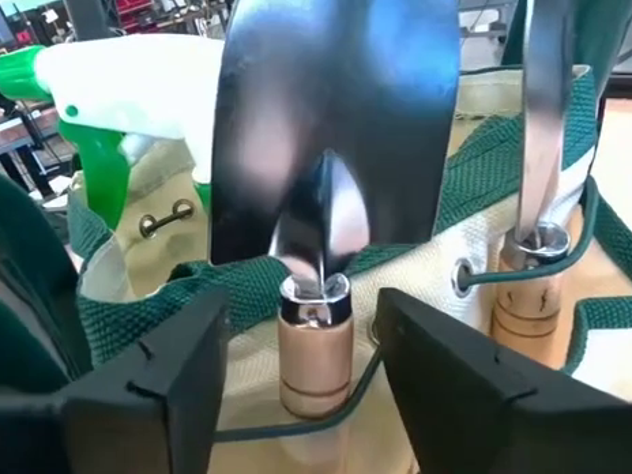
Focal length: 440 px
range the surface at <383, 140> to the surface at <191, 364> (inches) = 2.2
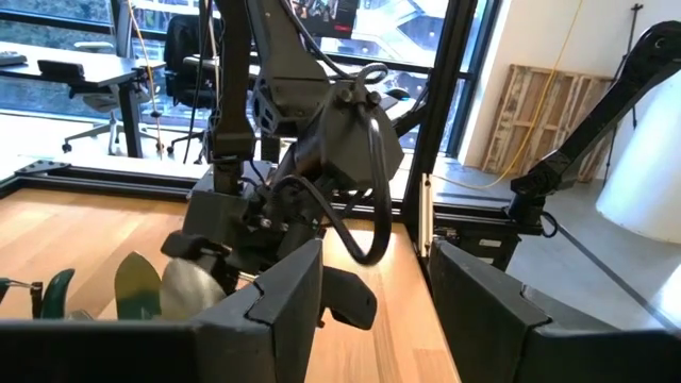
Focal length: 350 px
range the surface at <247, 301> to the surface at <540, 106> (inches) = 155.9
